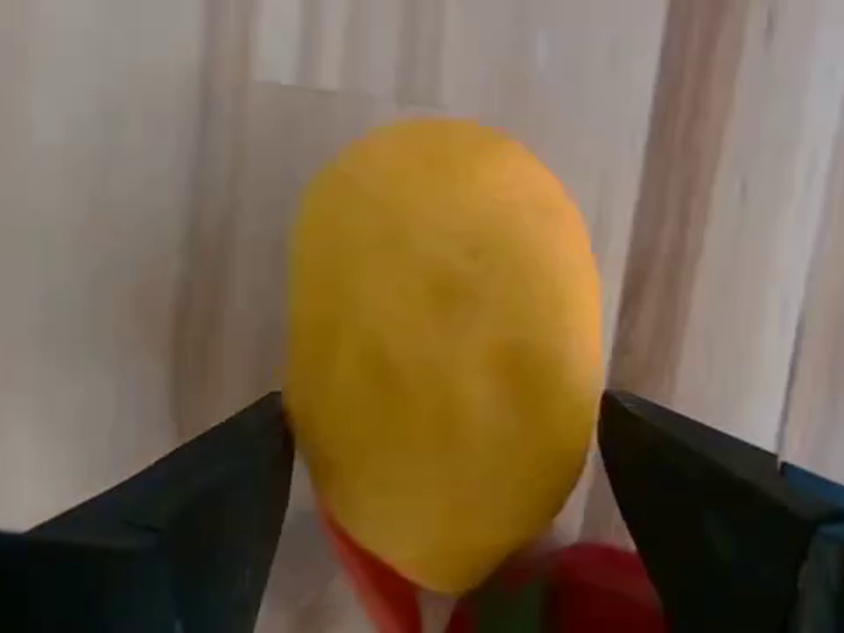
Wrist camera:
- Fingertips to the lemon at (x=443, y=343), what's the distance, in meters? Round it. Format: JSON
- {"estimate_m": 0.03}
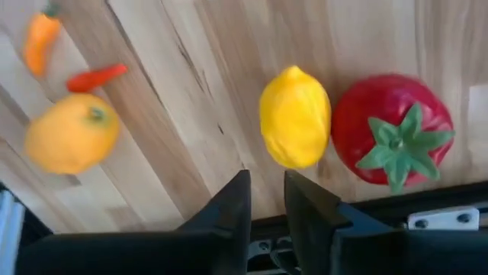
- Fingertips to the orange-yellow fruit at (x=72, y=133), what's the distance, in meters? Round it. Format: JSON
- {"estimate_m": 0.15}
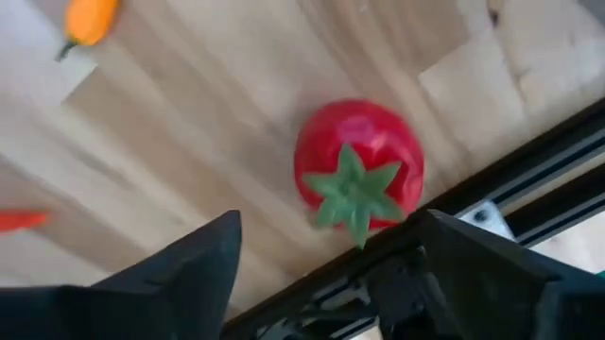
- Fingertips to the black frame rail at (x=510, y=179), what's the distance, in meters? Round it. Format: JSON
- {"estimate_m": 0.15}
